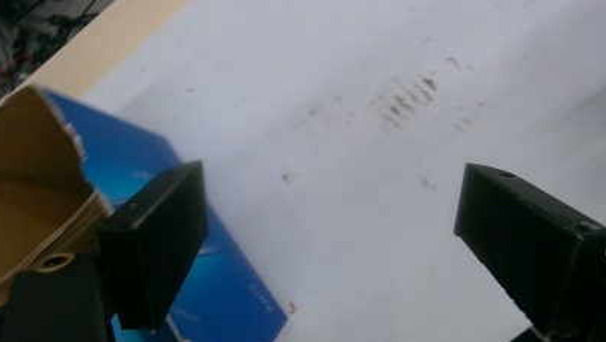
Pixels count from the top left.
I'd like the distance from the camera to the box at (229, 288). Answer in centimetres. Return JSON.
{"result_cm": 27.5}
